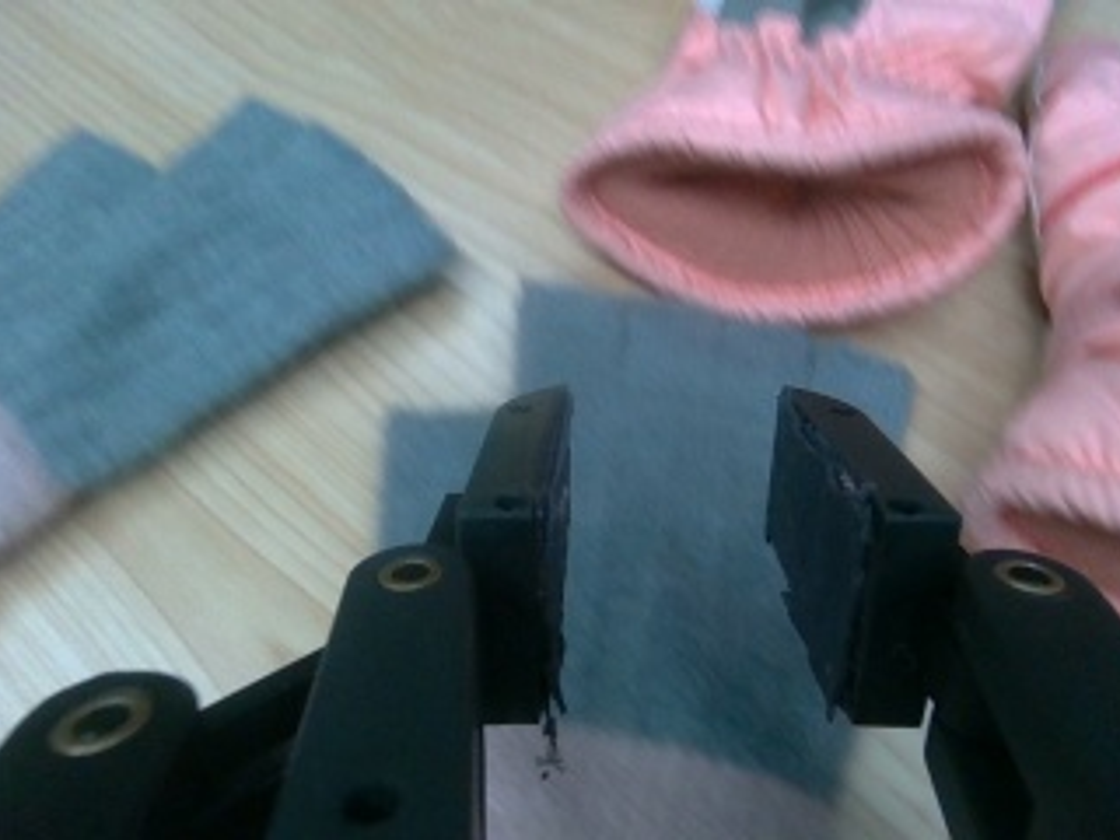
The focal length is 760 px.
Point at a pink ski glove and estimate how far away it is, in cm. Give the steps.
Location: (796, 187)
Edges: (575, 161), (1023, 161)
Span in pixels = 1023 - 575 = 448 px
Real span: about 9.6 cm
Distance from the camera = focal length * real span / span in pixels = 760 * 9.6 / 448 = 16.3 cm
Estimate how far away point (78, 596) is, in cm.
15.8
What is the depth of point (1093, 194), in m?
0.179
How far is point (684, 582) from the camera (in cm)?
14.8
